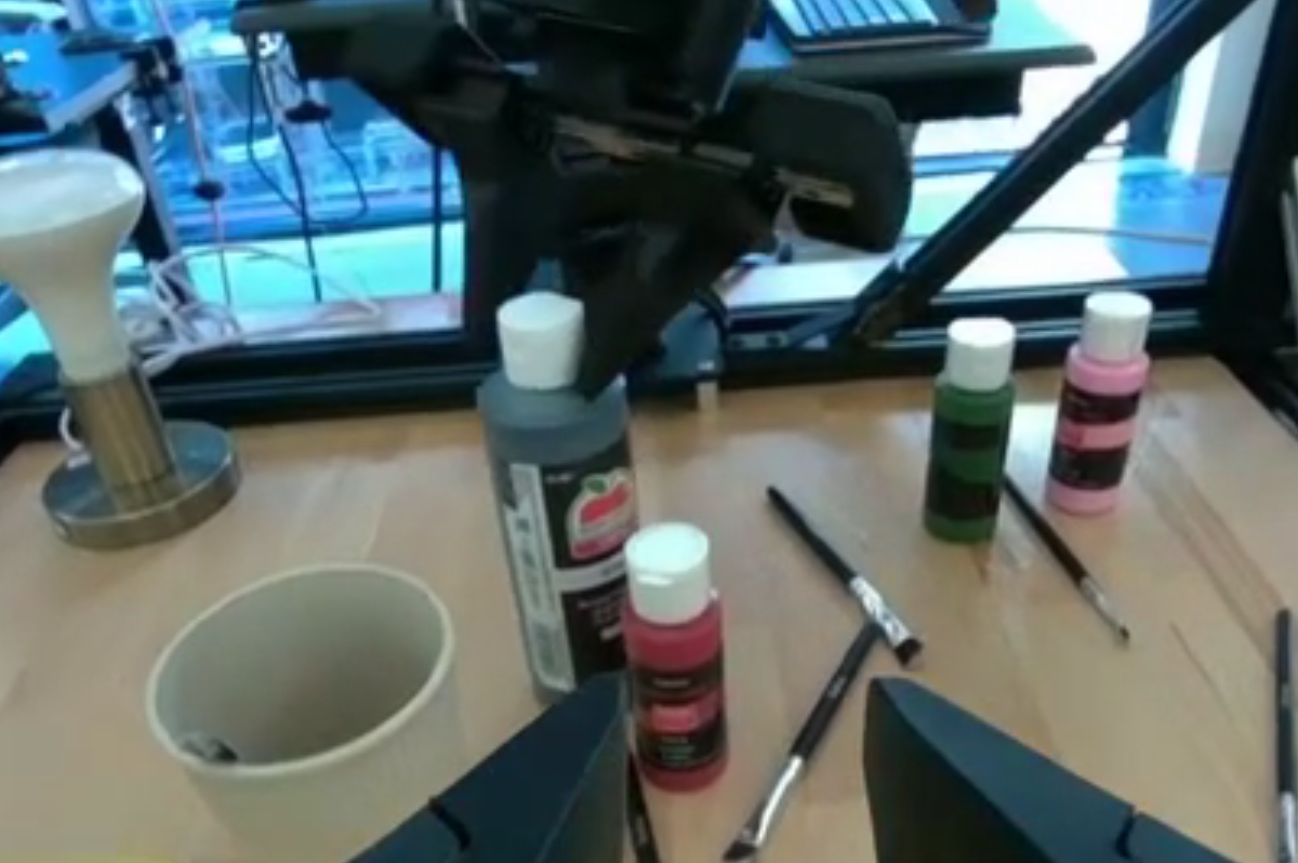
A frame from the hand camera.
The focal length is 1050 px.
quick one: does the cup near 300,692 move right or left to get to the red-labelled bottle near 676,608? Right
Is the width of the red-labelled bottle near 676,608 too great for fingers that open to 1 cm? Yes
